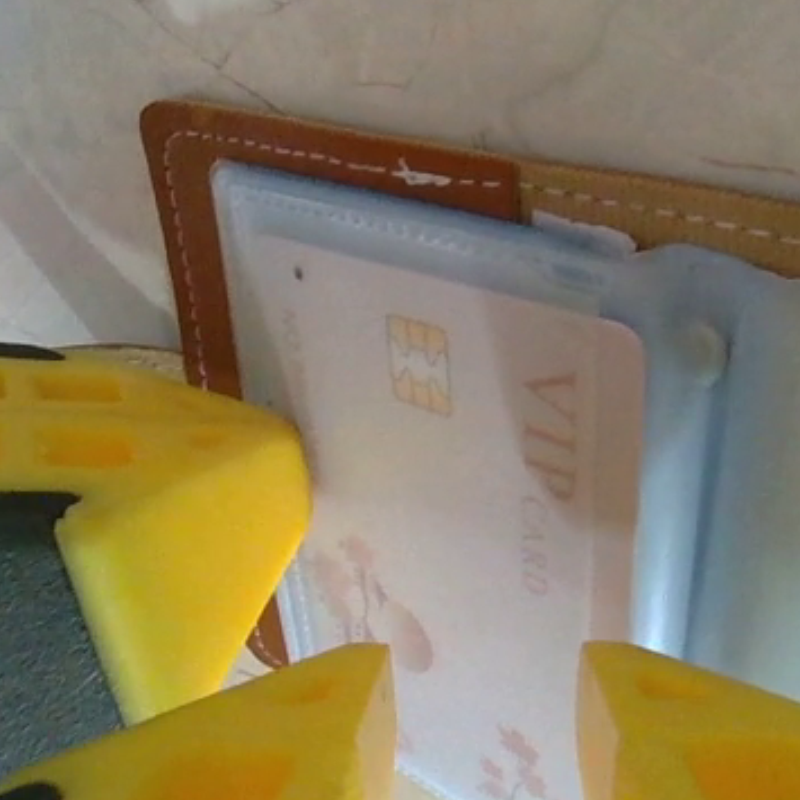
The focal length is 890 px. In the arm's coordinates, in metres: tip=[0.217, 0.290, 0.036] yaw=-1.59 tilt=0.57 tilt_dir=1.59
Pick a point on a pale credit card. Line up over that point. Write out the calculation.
Pale credit card: pixel (481, 465)
Where the gripper would land: (547, 607)
Offset right in the picture ~ -0.009 m
Offset up in the picture ~ 0.017 m
Picture right, in the arm's axes = (cos(yaw), sin(yaw)) = (cos(-1.59), sin(-1.59)) = (-0.019, -1.000)
Picture up, in the arm's axes = (-sin(yaw), cos(yaw)) = (1.000, -0.019)
Move = offset right * picture right + offset up * picture up = -0.009 * (-0.019, -1.000) + 0.017 * (1.000, -0.019) = (0.017, 0.009) m
Goal = tip + move = (0.217, 0.290) + (0.017, 0.009) = (0.234, 0.299) m
Distance to move = sqrt(0.017**2 + 0.009**2) = 0.019 m
Lined up before moving (within 0.02 m)? 0.019 < 0.02, so yes
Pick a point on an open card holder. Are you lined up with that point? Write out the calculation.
Open card holder: pixel (334, 154)
Where the gripper would land: (547, 607)
Offset right in the picture ~ -0.033 m
Offset up in the picture ~ 0.047 m
Picture right, in the arm's axes = (cos(yaw), sin(yaw)) = (cos(-1.59), sin(-1.59)) = (-0.019, -1.000)
Picture up, in the arm's axes = (-sin(yaw), cos(yaw)) = (1.000, -0.019)
Move = offset right * picture right + offset up * picture up = -0.033 * (-0.019, -1.000) + 0.047 * (1.000, -0.019) = (0.048, 0.032) m
Goal = tip + move = (0.217, 0.290) + (0.048, 0.032) = (0.265, 0.322) m
Distance to move = sqrt(0.048**2 + 0.032**2) = 0.058 m
Lined up (within 0.02 m)? 0.058 >= 0.02, so no
